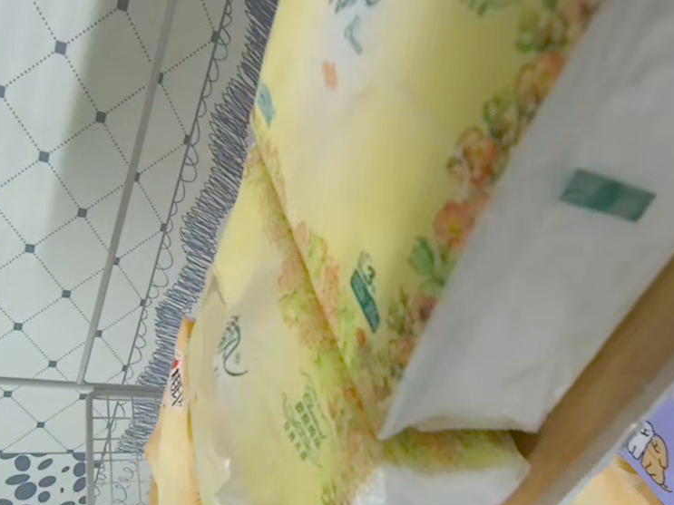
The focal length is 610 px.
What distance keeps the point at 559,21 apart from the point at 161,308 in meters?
0.463

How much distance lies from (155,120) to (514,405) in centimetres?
35.3

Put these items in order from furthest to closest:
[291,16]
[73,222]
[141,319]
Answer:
[141,319] > [73,222] > [291,16]

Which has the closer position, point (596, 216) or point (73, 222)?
point (596, 216)

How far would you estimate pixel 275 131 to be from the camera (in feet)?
0.555

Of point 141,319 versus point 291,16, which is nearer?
point 291,16

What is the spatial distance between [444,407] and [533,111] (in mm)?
56

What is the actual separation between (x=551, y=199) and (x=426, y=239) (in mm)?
21

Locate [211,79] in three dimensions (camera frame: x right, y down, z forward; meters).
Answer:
(-0.081, -0.105, 0.416)

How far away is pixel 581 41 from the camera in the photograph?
0.260 ft

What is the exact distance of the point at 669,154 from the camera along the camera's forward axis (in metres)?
0.095

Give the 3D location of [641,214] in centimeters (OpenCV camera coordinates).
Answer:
(5.2, -0.6, 10.1)

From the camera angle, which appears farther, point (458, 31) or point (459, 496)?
point (459, 496)

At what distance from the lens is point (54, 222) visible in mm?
437

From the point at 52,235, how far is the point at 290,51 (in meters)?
0.337

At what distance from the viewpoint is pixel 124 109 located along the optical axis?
410 mm

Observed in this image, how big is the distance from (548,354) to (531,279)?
2.2 centimetres

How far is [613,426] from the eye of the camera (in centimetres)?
12.7

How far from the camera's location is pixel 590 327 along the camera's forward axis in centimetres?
11.6

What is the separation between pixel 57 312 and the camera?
476 mm

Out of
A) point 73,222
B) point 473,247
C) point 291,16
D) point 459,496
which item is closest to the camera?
point 473,247

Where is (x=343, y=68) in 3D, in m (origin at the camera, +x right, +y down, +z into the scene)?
(0.002, -0.036, 0.132)

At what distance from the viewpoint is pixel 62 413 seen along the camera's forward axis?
1.756ft
